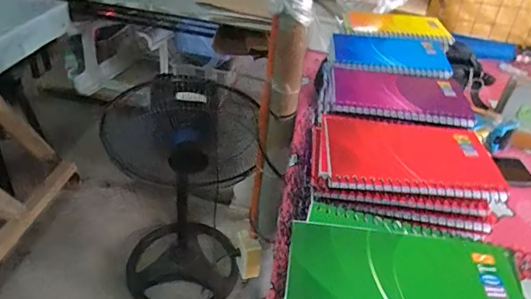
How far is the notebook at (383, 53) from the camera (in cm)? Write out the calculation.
Endpoints: (328, 51), (450, 64)
True size ≈ 14.6 cm
Apparent size = √((450 - 328)² + (64 - 51)²) = 123 px
Focal length ≈ 420 px
Distance from the camera = focal length · true size / apparent size = 420 · 14.6 / 123 = 49.9 cm
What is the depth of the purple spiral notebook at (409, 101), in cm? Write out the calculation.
Endpoints: (327, 89), (470, 106)
True size ≈ 14.6 cm
Apparent size = √((470 - 327)² + (106 - 89)²) = 144 px
Distance from the camera = focal length · true size / apparent size = 420 · 14.6 / 144 = 42.6 cm
